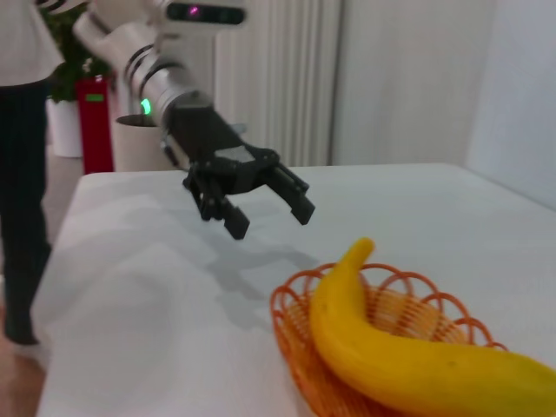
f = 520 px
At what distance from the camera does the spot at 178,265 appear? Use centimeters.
49.1
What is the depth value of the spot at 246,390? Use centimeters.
32.8
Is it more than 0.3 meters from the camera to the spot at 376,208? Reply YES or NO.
YES
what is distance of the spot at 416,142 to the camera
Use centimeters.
128.2
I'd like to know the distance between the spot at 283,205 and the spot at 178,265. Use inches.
8.2
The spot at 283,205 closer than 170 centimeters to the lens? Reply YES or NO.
YES
